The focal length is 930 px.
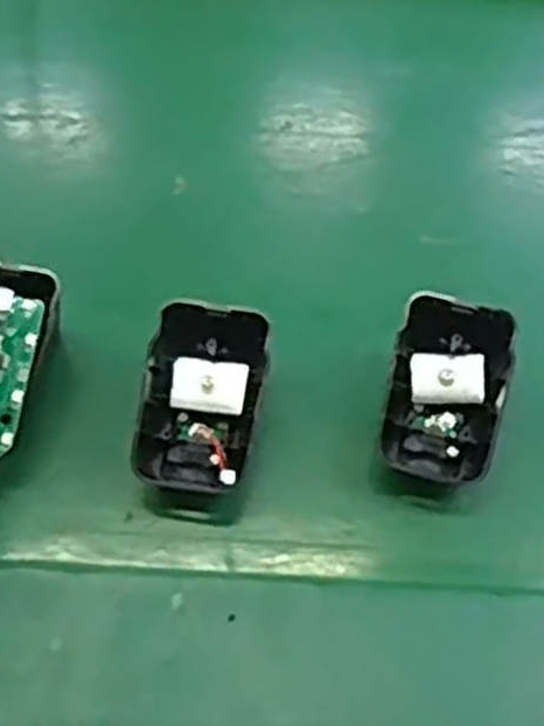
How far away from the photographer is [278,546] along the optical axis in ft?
1.132

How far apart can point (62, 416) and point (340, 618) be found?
5.31 inches

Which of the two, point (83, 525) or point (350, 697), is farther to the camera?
point (83, 525)

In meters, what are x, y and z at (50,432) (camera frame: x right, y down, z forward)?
(-0.087, 0.027, 0.374)

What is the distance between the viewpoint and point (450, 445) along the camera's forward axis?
0.358 metres

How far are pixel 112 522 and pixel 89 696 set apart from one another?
62mm

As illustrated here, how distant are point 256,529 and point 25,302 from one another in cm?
12.2

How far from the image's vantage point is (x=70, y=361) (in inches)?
15.53

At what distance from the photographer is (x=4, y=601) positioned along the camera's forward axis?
1.105ft

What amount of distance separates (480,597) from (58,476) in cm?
16.3

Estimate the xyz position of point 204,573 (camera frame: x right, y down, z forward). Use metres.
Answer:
(-0.023, 0.074, 0.337)

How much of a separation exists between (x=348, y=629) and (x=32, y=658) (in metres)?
0.107

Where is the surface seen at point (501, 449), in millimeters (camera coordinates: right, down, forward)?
(92, 35, 375)

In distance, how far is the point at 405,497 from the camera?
0.359 meters

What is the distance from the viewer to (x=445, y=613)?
334 mm

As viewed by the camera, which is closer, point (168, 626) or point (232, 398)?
point (168, 626)

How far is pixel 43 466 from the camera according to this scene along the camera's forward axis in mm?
367

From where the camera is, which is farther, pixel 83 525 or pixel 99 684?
pixel 83 525

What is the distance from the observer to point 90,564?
13.50 inches

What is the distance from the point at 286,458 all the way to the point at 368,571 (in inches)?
2.18

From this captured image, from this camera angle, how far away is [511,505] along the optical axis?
1.183ft
